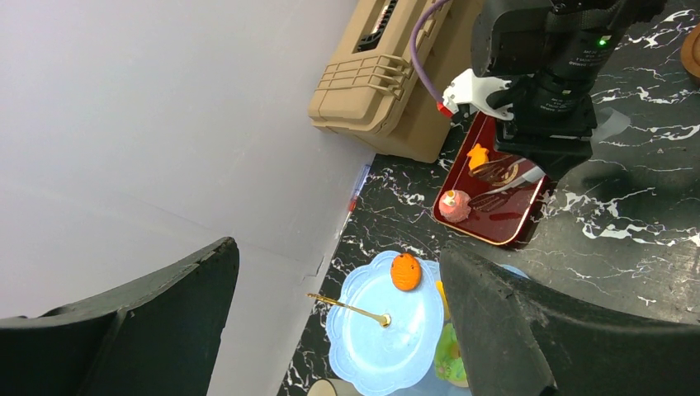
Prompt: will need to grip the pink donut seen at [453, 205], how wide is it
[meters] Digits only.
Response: 0.050

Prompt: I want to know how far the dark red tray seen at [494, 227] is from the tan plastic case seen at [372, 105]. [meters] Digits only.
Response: 0.275

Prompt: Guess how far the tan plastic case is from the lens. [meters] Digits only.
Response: 0.581

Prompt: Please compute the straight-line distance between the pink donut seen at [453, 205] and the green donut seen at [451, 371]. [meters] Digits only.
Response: 0.276

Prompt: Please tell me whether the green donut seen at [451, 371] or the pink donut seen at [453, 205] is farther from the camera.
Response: pink donut

